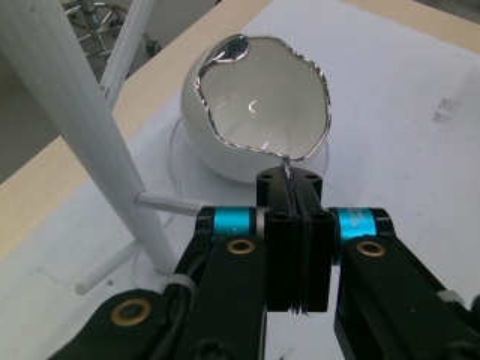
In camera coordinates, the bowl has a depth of 10.1 inches.
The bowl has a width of 5.3 inches.
